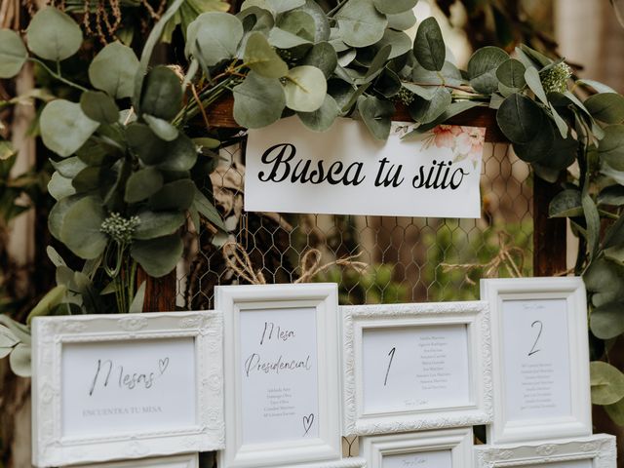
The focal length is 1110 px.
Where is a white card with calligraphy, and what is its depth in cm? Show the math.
Location: (364, 170)
Edges: (247, 168), (479, 172)
Span in the image = sqrt((479 - 247)^2 + (172 - 168)^2) = 232 px
Real span ≈ 27.2 cm
Distance from the camera = focal length * real span / span in the image = 1110 * 27.2 / 232 = 130.1 cm
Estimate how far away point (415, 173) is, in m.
1.32
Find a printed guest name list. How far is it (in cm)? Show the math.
Location: (279, 375)
Edges: (279, 309), (279, 441)
Span in the image = 441 - 309 = 132 px
Real span ≈ 14.9 cm
Distance from the camera = focal length * real span / span in the image = 1110 * 14.9 / 132 = 125.3 cm
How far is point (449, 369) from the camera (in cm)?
132.3
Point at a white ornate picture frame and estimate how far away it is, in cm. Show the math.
Location: (539, 359)
Edges: (535, 279), (541, 433)
Span in the image = sqrt((541 - 535)^2 + (433 - 279)^2) = 154 px
Real span ≈ 18.9 cm
Distance from the camera = focal length * real span / span in the image = 1110 * 18.9 / 154 = 136.2 cm
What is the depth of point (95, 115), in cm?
113.4
